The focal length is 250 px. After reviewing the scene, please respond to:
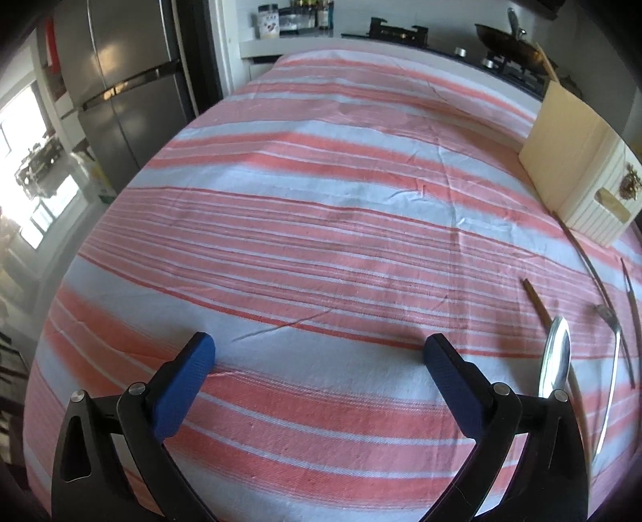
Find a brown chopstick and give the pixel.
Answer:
(536, 301)

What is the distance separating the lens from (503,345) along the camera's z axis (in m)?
0.105

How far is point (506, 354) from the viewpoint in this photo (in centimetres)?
10.2

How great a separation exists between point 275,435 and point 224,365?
0.131 feet

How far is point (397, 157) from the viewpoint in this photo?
187 mm

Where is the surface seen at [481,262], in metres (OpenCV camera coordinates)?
(0.104, -0.002, 0.134)

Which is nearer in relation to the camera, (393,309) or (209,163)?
(393,309)

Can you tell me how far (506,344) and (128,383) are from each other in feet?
0.688

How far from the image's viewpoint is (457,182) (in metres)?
0.174

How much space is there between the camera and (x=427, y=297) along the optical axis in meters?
0.122

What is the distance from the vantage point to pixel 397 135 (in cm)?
20.8

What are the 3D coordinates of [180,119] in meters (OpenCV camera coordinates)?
(-0.445, -0.470, 0.604)

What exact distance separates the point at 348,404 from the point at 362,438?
0.017m

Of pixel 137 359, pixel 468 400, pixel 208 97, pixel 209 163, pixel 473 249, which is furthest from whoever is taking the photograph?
pixel 208 97

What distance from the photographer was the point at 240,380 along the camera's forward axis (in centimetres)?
10.0

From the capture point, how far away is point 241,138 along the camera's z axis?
0.204m

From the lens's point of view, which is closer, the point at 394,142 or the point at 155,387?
the point at 155,387

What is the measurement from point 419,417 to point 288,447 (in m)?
0.059
